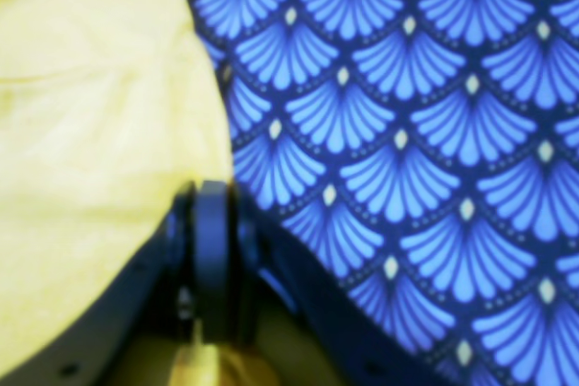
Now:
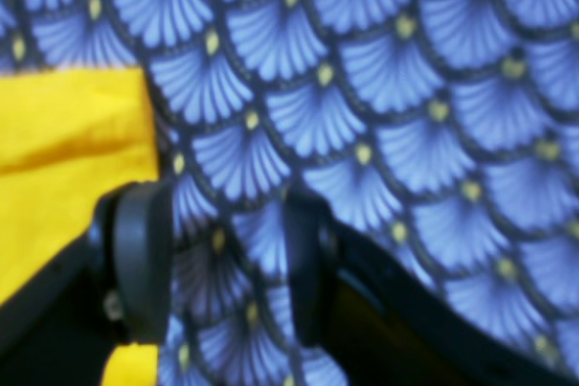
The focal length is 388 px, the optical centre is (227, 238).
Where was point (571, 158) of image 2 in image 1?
[498, 349]
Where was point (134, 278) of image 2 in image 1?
moved
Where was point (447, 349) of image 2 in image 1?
on the gripper
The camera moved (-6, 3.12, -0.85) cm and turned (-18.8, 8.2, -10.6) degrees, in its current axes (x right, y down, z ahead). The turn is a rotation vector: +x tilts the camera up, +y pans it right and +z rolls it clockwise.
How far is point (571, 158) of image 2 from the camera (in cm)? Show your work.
Same point in image 1: (498, 349)
Lens distortion: small
Corrected for the turn = (498, 349) rotated by (18.8, -8.2, 10.6) degrees = (401, 253)
Disparity in x = 401 - 571 = -170 px
Pixels from centre = 401 - 227 = 174 px
Depth = (focal length × move right - pixels from centre × move ahead) / disparity = (388 × (-6) - 174 × (-0.85)) / (-170) = (-2328 - (-147.9)) / (-170) = -2180.1 / (-170) = 12.8 cm
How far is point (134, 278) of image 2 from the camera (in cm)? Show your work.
Same point in image 1: it moved, so can't triangulate
Depth by eye ≈ 8.3 cm
